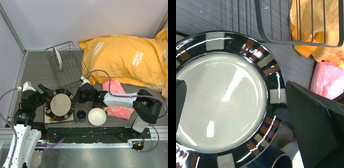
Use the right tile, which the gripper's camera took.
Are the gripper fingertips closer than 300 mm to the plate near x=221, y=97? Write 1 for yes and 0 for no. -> 1
